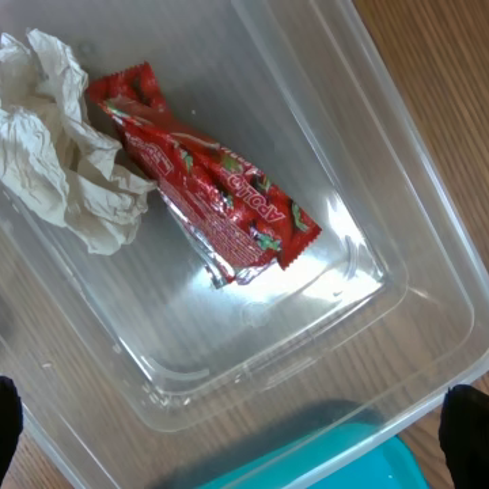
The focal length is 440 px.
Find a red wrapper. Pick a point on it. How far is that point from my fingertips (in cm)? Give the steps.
Where the fingertips would meet: at (228, 402), depth ≈ 9.5 cm
Red wrapper: at (250, 230), depth ≈ 22.5 cm
Forward = object depth - fingertip depth = 22.5 - 9.5 = 13.0 cm
Right of the fingertips ≈ 1.0 cm
Down from the fingertips ≈ -4.2 cm
Total distance = sqrt(forward^2 + right^2 + down^2) = sqrt(13.0^2 + 1.0^2 + (-4.2)^2) = 13.7 cm
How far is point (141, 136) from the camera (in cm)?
21.9
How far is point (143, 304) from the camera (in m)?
0.277
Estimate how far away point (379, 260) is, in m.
0.279
